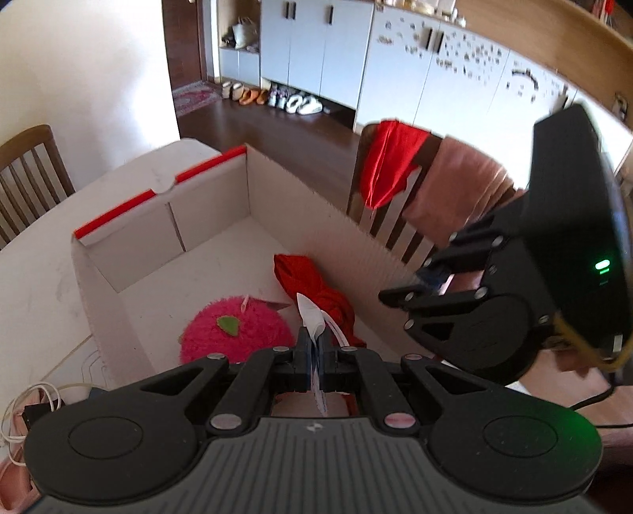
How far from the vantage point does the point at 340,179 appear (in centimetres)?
162.2

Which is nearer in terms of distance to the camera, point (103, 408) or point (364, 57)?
point (103, 408)

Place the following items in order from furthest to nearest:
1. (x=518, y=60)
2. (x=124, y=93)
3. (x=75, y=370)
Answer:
(x=518, y=60) > (x=124, y=93) > (x=75, y=370)

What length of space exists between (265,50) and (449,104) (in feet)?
4.967

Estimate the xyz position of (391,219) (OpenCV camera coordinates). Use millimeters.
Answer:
(186, -108, 709)

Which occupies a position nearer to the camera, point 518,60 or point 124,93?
point 124,93

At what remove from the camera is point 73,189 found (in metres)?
0.786

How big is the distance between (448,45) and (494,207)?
1285 mm

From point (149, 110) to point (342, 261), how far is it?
1184 millimetres

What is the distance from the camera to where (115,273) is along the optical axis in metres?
0.268

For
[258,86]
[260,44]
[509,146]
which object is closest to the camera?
[509,146]

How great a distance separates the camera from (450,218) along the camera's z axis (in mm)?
559

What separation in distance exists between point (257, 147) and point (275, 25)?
1.055m

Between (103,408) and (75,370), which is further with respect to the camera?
(75,370)

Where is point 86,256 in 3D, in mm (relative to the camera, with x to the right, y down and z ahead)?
(-220, -7, 221)

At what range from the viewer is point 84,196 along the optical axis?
1.242ft

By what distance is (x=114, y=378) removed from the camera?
140 mm

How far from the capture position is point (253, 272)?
328 mm

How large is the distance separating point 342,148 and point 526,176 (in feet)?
3.833

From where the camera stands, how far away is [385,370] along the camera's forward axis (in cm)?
8.5

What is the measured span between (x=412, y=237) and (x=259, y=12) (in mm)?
2490

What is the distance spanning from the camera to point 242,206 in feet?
1.173

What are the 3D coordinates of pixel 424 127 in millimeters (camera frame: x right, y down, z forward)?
(649, -814, 1554)
